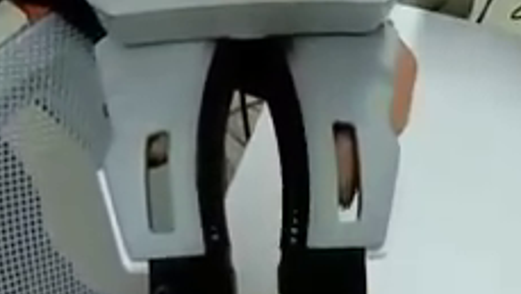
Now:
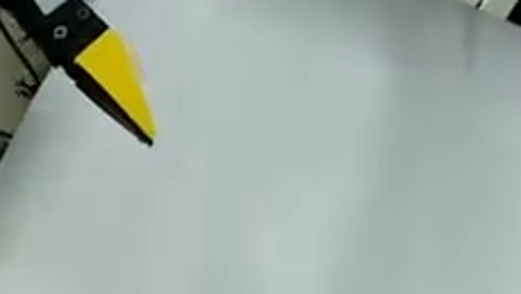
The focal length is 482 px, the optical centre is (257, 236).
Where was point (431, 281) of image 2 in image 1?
out of view
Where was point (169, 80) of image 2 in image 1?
hidden
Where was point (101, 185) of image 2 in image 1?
hidden
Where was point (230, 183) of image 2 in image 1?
[465, 248]
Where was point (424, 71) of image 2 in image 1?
out of view
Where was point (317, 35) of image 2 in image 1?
[505, 102]
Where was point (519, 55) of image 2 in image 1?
out of view
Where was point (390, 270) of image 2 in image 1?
out of view
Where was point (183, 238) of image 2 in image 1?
out of view
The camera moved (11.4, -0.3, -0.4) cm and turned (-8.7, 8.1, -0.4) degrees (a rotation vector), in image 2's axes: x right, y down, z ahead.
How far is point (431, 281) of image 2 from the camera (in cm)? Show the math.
Same point in image 1: out of view, so can't triangulate
Estimated depth ~ 30.8 cm
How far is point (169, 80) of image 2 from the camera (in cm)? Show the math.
Same point in image 1: hidden, so can't triangulate
Estimated depth ~ 34.9 cm
